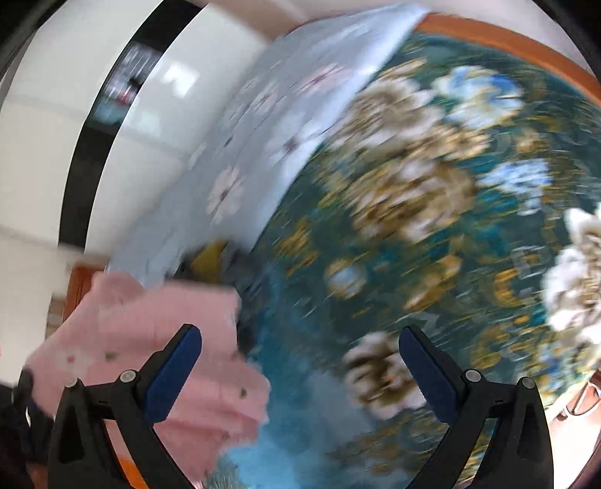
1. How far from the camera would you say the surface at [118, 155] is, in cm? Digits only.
108.3
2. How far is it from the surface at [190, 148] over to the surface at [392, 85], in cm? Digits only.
131.7
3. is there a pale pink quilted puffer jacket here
no
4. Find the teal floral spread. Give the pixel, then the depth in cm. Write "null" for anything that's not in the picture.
[433, 210], 35.0 cm
